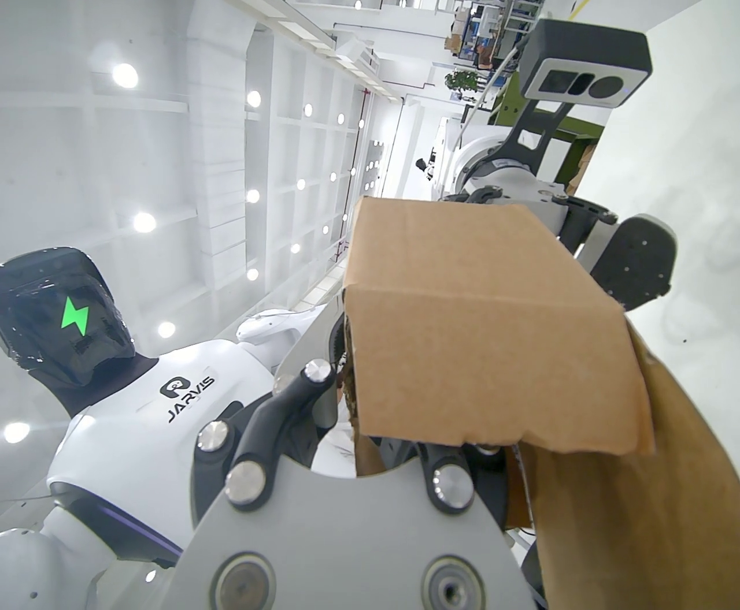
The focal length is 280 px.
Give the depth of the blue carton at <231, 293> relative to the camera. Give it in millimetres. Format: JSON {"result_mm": null}
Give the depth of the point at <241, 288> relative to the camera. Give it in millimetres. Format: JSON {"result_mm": 5113}
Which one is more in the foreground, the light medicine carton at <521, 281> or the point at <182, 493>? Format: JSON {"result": null}
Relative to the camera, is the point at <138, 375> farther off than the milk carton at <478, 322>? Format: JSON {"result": null}
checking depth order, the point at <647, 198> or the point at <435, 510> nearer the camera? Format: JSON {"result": "point at <435, 510>"}
